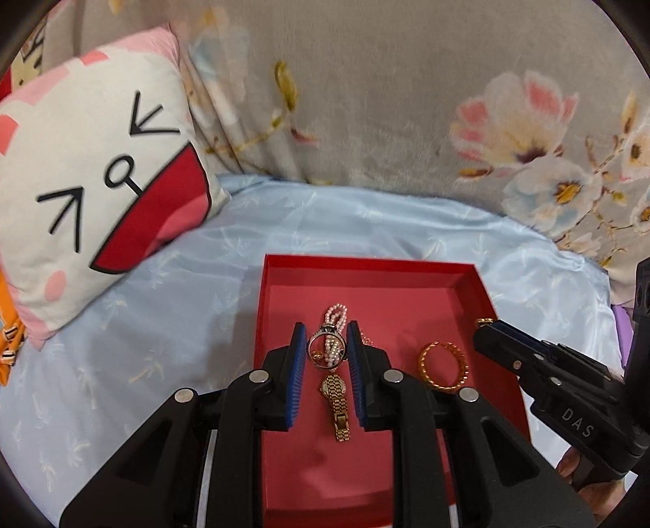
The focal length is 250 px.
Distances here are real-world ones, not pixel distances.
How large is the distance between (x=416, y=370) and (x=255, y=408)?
0.203 metres

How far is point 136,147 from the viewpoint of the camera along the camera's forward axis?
189 mm

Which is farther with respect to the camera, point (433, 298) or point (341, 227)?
point (341, 227)

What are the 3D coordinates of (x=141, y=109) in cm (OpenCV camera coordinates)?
(-20.4, -17.2, 18.2)

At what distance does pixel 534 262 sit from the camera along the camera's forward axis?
12.46 inches

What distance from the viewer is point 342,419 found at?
0.180 m

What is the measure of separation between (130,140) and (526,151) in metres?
0.502

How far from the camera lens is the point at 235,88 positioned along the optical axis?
0.262 meters

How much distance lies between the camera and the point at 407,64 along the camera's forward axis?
205 millimetres

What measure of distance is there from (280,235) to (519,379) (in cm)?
26.7

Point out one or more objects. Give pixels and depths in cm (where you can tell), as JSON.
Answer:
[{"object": "red box", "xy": [365, 266], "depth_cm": 25.6}, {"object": "gold watch", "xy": [336, 399], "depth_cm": 19.0}, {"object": "bed", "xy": [162, 317], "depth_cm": 21.9}, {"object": "silver ring", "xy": [326, 351]}]

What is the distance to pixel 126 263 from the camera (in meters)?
0.222

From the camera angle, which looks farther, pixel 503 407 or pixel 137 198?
pixel 137 198

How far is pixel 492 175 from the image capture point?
30.4cm

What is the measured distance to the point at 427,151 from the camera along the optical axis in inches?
11.95

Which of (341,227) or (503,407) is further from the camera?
(341,227)

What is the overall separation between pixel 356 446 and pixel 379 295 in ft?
0.536

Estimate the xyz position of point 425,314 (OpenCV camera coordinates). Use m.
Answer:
(0.115, 0.058, 0.268)
